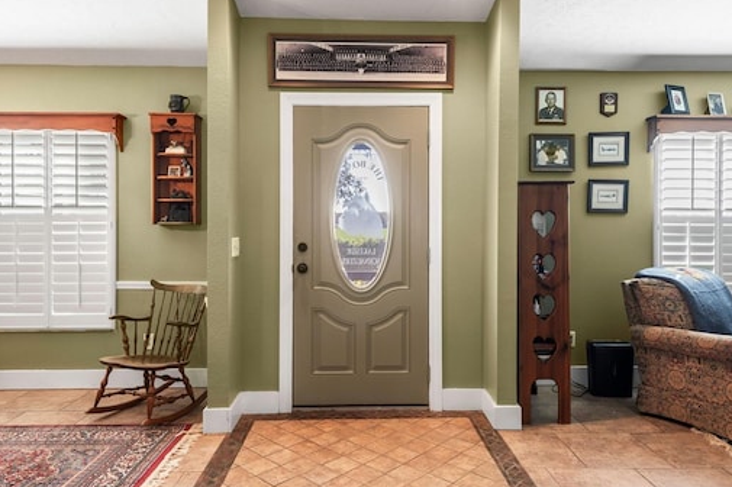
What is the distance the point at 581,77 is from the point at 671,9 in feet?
3.12

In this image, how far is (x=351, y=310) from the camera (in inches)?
139

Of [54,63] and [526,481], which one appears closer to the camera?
[526,481]

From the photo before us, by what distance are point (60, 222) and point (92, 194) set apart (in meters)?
0.35

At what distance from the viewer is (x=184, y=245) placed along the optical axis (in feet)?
13.6

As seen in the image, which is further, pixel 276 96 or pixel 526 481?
pixel 276 96

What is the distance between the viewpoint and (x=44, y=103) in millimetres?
4071

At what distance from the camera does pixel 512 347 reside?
3.22 meters

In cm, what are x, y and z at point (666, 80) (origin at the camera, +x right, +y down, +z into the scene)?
(260, -141, 422)

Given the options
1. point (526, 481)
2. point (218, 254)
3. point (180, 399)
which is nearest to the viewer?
point (526, 481)

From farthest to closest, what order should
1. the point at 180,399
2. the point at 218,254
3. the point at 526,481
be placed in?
the point at 180,399, the point at 218,254, the point at 526,481

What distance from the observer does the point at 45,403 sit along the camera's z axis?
3734 millimetres

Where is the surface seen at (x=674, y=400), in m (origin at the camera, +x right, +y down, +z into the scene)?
(2.04, 1.04, 3.28)

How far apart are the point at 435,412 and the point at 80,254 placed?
3.13m

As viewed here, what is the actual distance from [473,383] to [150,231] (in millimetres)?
2878

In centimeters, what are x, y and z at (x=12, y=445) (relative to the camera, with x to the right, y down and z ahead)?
(-212, 121, 297)

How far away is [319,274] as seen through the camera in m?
3.53

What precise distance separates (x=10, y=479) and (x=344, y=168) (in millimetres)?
2620

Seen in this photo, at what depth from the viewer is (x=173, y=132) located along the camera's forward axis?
397 centimetres

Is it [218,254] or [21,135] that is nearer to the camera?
[218,254]

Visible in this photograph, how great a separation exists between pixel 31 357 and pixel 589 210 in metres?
4.87

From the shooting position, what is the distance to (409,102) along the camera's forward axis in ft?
11.5

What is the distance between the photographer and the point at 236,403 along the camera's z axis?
10.9ft
